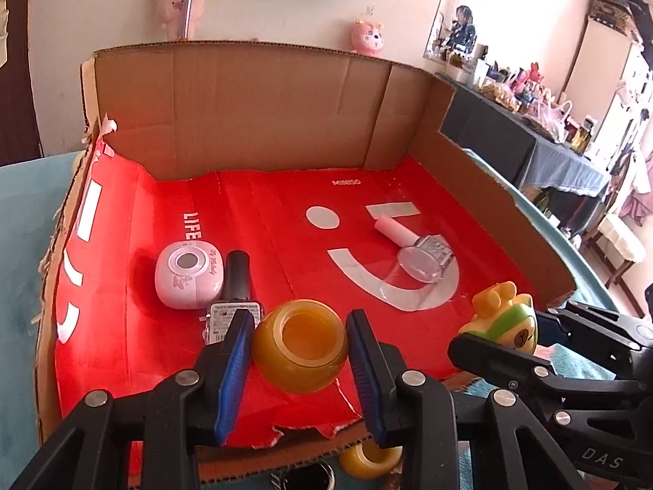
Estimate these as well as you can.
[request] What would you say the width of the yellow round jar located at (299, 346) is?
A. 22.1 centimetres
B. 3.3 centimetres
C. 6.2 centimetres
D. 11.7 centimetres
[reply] B
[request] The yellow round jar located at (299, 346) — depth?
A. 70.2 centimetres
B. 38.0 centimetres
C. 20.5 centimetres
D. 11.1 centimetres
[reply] D
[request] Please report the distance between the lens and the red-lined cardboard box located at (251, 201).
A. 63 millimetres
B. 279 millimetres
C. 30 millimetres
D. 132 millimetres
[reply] B
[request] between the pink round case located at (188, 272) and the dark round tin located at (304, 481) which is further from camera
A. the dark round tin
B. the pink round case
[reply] B
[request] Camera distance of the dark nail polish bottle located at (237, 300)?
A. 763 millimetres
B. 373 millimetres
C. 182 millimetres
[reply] C
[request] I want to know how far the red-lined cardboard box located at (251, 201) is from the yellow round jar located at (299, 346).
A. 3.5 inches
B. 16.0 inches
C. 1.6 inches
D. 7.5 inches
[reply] D
